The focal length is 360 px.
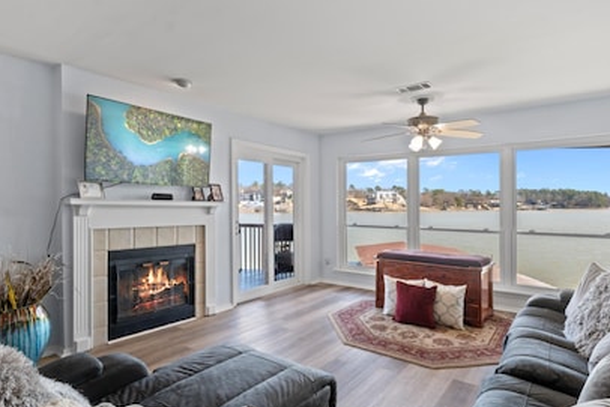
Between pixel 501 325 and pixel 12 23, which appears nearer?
pixel 12 23

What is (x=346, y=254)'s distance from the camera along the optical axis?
5.58 m

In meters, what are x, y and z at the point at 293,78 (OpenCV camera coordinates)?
(-0.08, -1.10, 3.16)

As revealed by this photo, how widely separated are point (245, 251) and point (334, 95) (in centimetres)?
257

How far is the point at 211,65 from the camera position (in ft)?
9.48

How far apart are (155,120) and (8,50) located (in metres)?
1.12

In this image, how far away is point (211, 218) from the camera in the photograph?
410 cm

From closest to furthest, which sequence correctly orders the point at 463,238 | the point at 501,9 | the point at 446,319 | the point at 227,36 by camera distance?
the point at 501,9
the point at 227,36
the point at 446,319
the point at 463,238

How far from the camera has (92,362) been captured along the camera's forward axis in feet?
5.49

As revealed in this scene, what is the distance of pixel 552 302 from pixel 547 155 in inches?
83.1

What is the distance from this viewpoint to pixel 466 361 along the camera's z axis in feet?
9.08

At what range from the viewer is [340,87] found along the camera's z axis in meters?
3.36

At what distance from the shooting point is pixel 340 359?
2905mm

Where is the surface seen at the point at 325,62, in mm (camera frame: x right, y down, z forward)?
(171, -1104, 2778)

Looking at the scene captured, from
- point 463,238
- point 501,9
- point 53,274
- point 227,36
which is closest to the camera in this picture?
point 501,9

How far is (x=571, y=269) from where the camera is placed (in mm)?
3855

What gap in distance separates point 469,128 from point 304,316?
304 centimetres

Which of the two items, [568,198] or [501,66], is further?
[568,198]

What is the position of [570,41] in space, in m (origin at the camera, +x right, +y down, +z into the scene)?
(1.81, -1.10, 2.32)

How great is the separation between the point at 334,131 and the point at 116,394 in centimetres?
446

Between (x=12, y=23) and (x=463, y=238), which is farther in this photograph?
(x=463, y=238)

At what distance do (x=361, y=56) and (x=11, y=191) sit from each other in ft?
9.40

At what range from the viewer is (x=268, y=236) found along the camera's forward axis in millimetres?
5011
